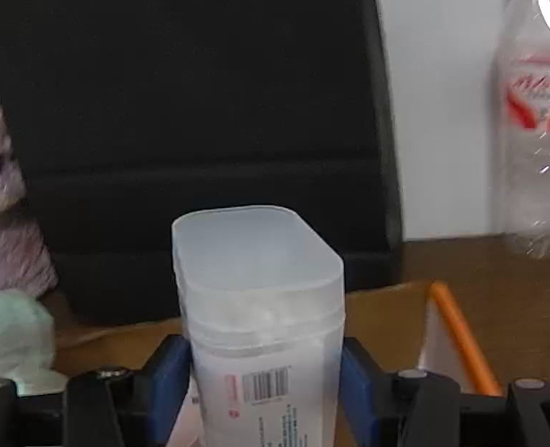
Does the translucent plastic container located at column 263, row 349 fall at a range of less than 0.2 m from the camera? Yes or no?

Yes

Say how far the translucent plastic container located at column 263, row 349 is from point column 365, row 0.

0.199 m

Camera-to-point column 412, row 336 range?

0.280 m

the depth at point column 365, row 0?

0.251 m

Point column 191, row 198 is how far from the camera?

0.325 m

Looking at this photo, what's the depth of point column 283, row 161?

0.297 m

